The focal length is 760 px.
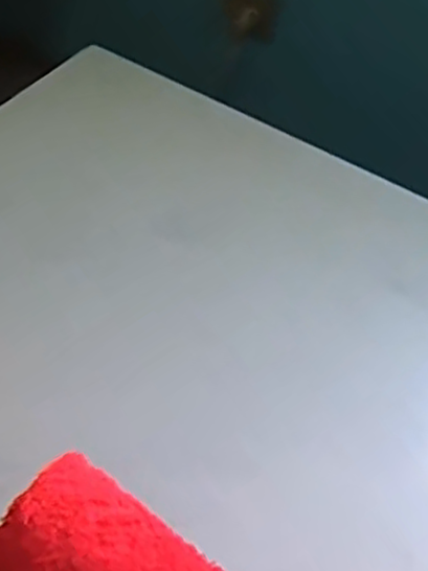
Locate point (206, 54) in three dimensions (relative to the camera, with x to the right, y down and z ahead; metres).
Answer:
(-0.012, -0.380, 1.211)

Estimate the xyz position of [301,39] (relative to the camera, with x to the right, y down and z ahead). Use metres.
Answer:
(0.142, -0.399, 1.199)

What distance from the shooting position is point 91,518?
363 mm

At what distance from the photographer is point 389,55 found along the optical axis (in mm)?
1235

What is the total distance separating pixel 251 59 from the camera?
1217mm

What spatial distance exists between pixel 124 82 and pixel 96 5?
424mm

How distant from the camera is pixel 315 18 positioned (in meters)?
1.17

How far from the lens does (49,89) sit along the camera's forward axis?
80.9 cm

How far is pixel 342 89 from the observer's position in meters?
1.27

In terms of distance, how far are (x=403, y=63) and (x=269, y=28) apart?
236mm

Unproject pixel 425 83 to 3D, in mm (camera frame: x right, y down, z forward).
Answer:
(351, -341, 1262)

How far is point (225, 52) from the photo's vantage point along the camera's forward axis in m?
1.21

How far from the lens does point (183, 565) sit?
363 mm

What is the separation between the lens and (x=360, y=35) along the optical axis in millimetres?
1207
